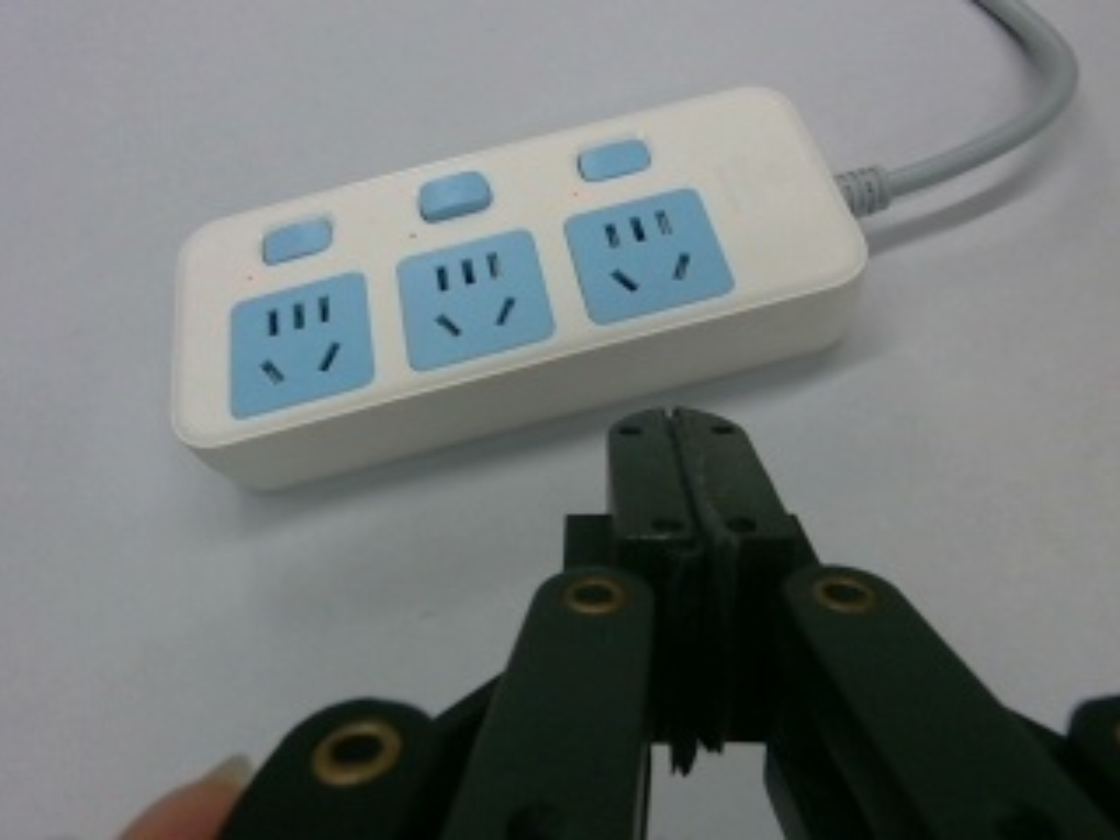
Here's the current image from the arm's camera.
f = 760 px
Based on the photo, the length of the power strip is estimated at 6.4 inches.
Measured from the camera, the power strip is 7.1 inches away.
